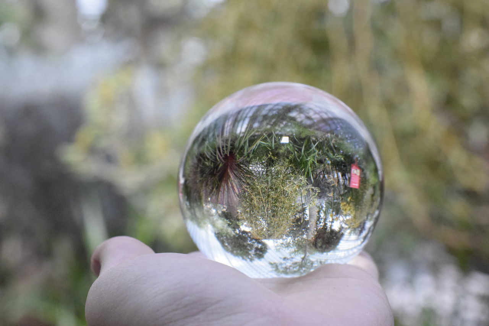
Tell me the width of the crystal ball at pixel 279,180 in the real world.
8.0 cm

In this picture, how far from the camera is the crystal ball at pixel 279,180?
19.1 cm

